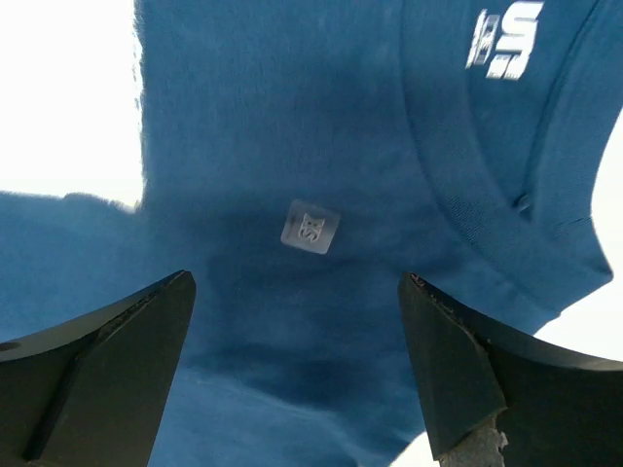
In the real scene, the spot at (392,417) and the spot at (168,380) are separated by 126 millimeters, point to point.
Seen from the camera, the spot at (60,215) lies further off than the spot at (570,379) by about 108 millimeters.
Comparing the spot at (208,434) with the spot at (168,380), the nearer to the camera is the spot at (168,380).
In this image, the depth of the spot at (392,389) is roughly 192 millimeters.
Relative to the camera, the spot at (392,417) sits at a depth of 200 millimeters.
